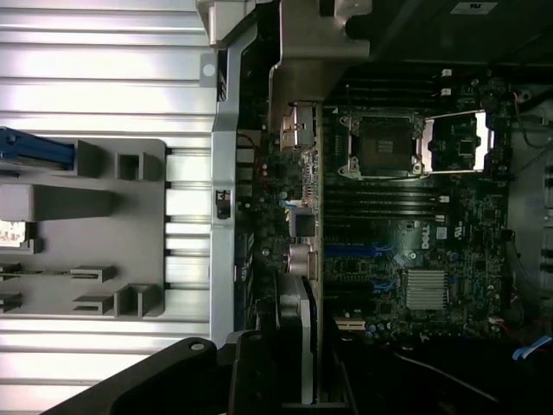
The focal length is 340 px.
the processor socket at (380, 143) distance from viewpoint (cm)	37.7
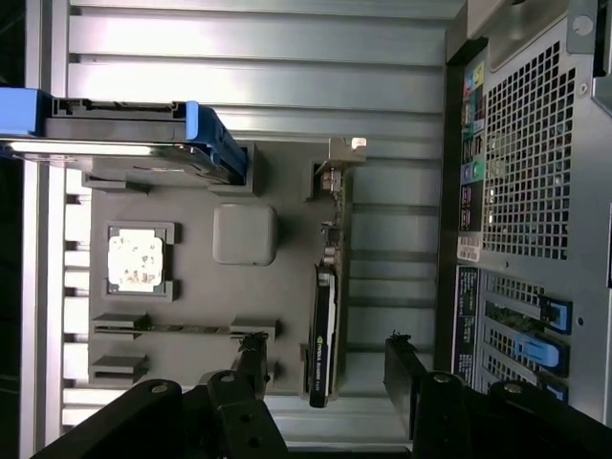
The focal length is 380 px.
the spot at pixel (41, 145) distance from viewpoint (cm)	16.8
